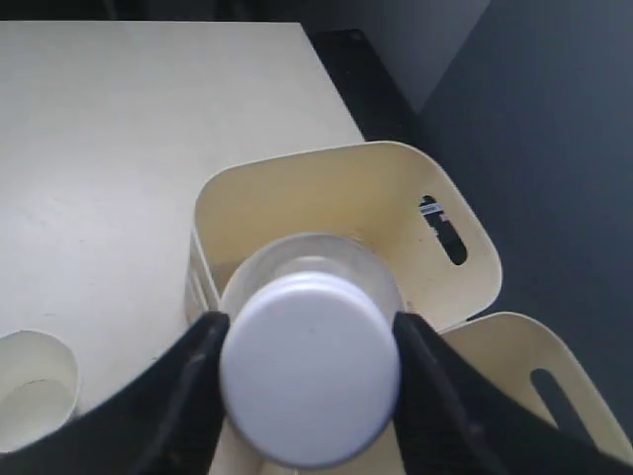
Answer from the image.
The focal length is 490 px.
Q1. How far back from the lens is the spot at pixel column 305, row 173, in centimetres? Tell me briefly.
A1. Roughly 43.0 cm.

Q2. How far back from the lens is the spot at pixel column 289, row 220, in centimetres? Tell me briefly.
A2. Roughly 47.7 cm.

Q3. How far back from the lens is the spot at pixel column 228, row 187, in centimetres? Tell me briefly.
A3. Roughly 39.0 cm.

